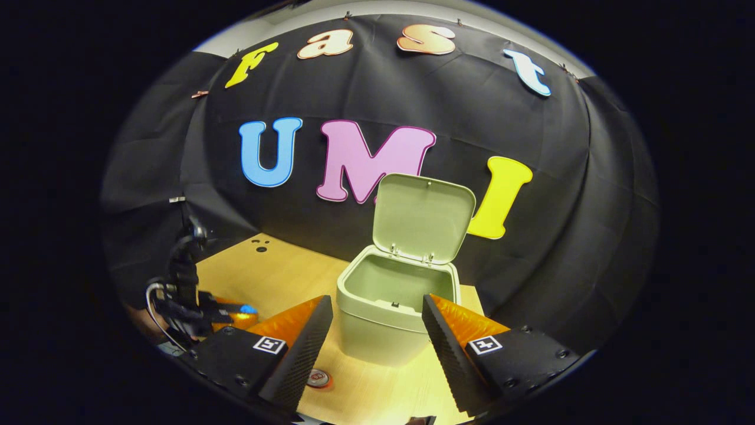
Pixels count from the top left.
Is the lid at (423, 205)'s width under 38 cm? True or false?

True

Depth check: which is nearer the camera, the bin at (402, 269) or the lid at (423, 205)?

The lid

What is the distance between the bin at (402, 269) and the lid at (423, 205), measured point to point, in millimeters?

185 mm

